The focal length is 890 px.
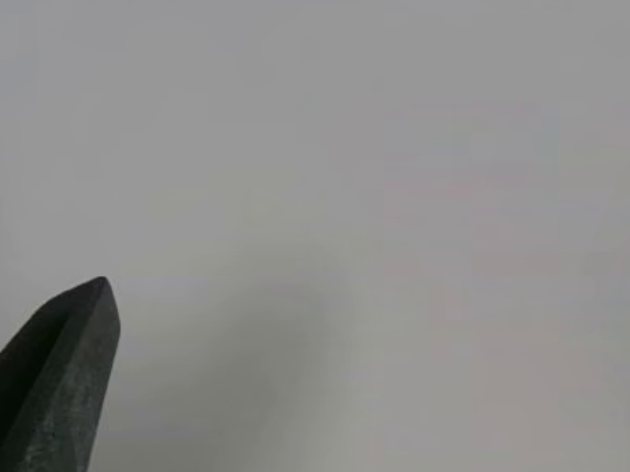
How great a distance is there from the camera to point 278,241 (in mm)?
265

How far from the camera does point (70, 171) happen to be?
27.0 centimetres

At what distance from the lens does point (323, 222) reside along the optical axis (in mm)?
268

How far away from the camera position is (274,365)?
0.25 meters

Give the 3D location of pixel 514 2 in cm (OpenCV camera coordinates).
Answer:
(6.8, -7.8, 30.3)

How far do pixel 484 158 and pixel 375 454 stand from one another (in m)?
0.10

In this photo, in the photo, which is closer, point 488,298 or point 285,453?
point 285,453

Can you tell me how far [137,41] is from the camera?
0.29 metres

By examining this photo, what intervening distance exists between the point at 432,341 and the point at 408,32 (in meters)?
0.10

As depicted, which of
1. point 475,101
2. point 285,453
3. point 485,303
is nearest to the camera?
point 285,453

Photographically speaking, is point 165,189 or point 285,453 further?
point 165,189

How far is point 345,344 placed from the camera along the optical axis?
9.99 inches

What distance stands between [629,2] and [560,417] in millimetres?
150

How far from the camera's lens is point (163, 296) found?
10.08 inches

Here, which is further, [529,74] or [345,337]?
[529,74]

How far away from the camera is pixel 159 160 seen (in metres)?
0.27

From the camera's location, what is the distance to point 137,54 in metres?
0.29

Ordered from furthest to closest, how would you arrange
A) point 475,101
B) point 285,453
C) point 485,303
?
point 475,101
point 485,303
point 285,453

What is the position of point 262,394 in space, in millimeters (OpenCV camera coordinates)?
(-14, 45, 247)

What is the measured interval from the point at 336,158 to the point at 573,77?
8.5cm

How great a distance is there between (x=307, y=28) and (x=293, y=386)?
119mm

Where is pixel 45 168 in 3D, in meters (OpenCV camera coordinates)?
(-0.079, -0.019, 0.270)

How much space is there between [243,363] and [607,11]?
0.17 meters
